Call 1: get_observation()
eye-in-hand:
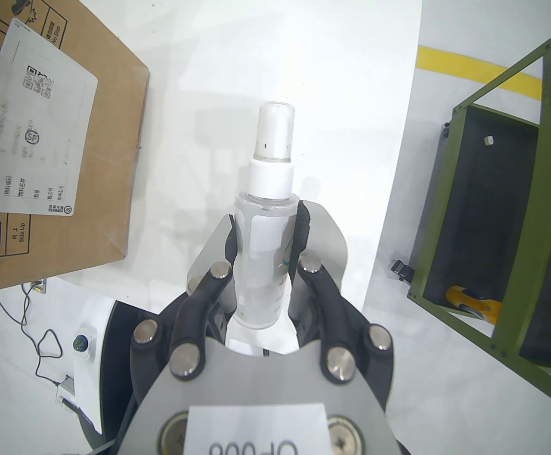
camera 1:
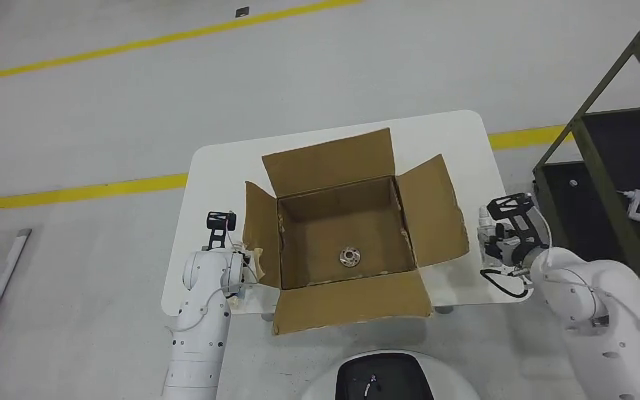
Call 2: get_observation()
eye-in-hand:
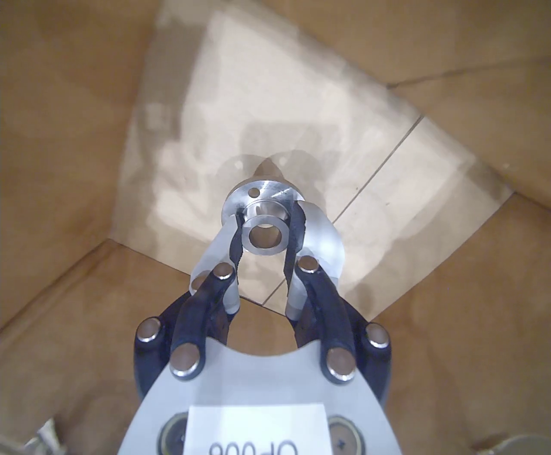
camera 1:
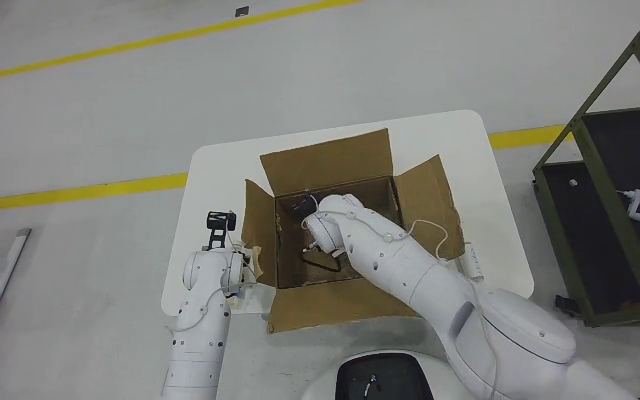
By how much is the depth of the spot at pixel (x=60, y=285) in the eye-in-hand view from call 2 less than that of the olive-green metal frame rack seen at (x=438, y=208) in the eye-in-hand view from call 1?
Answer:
49.9 centimetres.
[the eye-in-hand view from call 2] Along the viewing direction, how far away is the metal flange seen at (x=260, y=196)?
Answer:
About 12.5 centimetres.
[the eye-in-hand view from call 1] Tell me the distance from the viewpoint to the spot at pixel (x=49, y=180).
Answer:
About 16.0 centimetres.
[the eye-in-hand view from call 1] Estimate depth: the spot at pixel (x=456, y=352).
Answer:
About 73.2 centimetres.
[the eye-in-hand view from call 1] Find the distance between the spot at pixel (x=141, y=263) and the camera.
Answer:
About 25.0 centimetres.
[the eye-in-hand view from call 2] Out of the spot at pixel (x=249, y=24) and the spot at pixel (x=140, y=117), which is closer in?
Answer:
The spot at pixel (x=249, y=24).
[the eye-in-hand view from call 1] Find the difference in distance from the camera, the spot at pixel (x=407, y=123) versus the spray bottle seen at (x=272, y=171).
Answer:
About 67.6 centimetres.
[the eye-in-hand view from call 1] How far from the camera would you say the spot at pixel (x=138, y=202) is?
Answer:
About 25.0 centimetres.
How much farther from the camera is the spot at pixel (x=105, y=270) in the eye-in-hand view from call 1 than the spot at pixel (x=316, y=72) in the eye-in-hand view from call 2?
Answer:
13.3 centimetres.
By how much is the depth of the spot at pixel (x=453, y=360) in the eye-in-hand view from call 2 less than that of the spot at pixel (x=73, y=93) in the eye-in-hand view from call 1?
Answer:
2.2 centimetres.
